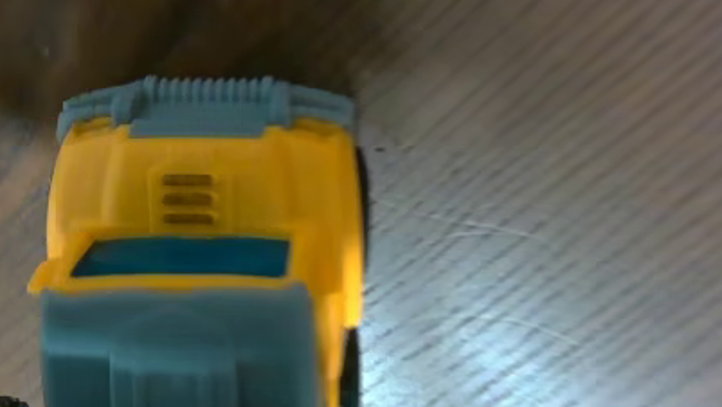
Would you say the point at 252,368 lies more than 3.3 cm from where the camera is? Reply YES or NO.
YES.
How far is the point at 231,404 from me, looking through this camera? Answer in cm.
~7.4 cm.
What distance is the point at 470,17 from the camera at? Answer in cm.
~13.0 cm.
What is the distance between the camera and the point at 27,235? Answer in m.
~0.133 m.
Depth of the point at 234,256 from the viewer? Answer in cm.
~8.5 cm.
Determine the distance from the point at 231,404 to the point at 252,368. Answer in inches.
~0.2 in.
